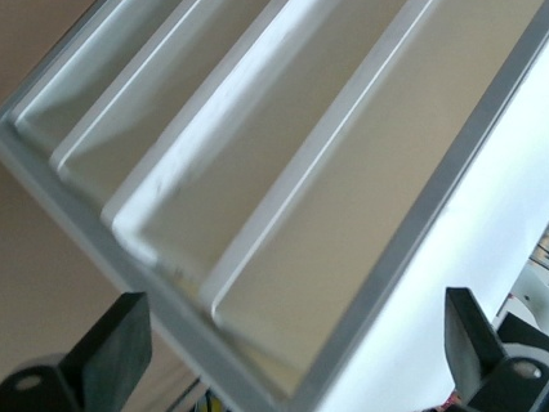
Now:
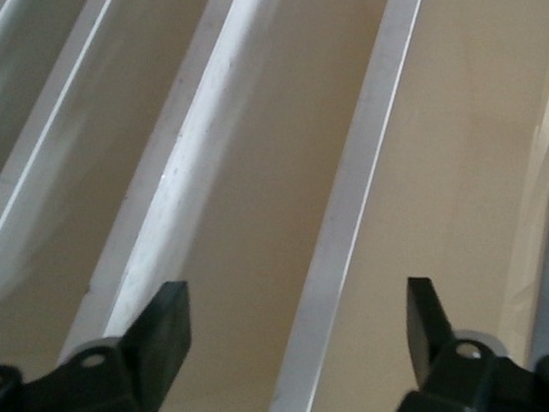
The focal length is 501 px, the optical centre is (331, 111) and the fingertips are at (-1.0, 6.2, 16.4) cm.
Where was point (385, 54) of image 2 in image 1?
[380, 52]
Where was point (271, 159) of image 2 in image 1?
[298, 108]
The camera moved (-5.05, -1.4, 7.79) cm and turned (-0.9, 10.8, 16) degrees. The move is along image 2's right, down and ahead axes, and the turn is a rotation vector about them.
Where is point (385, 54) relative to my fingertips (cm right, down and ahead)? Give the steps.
Same point in image 1: (380, 52)
Lens distortion: small
Corrected for the turn = (380, 52) rotated by (0.9, -10.8, -16) degrees = (267, 46)
Disparity in x = 267 − 385 = -118 px
Pixels from centre = 267 − 331 = -64 px
Depth = (focal length × move right − pixels from centre × move ahead) / disparity = (501 × (-5.05) − (-64) × 7.79) / (-118) = (-2530.05 − (-498.56)) / (-118) = -2031.49 / (-118) = 17.2 cm
Right of the camera = (x − centre x) × depth / focal length = (385 − 331) × 17.2 / 501 = 1.9 cm
Down from the camera = (y − centre y) × depth / focal length = (54 − 111) × 17.2 / 501 = -2.0 cm
From the fingertips = (right, down, depth) − fingertips = (1.9, -2.0, 17.2) − (-1.0, 6.2, 16.4) = (2.9, -8.2, 0.8) cm
If I closed now, would that point be between the fingertips? no
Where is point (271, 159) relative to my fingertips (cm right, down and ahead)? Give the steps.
Same point in image 1: (298, 108)
Lens distortion: small
Corrected for the turn = (298, 108) rotated by (0.9, -10.8, -16) degrees = (201, 123)
Disparity in x = 201 − 271 = -70 px
Pixels from centre = 201 − 331 = -130 px
Depth = (focal length × move right − pixels from centre × move ahead) / disparity = (501 × (-5.05) − (-130) × 7.79) / (-70) = (-2530.05 − (-1012.7)) / (-70) = -1517.35 / (-70) = 21.7 cm
Right of the camera = (x − centre x) × depth / focal length = (271 − 331) × 21.7 / 501 = -2.6 cm
Down from the camera = (y − centre y) × depth / focal length = (159 − 111) × 21.7 / 501 = 2.1 cm
From the fingertips = (right, down, depth) − fingertips = (-2.6, 2.1, 21.7) − (-1.0, 6.2, 16.4) = (-1.6, -4.1, 5.3) cm
If I closed now, would that point be between the fingertips? no
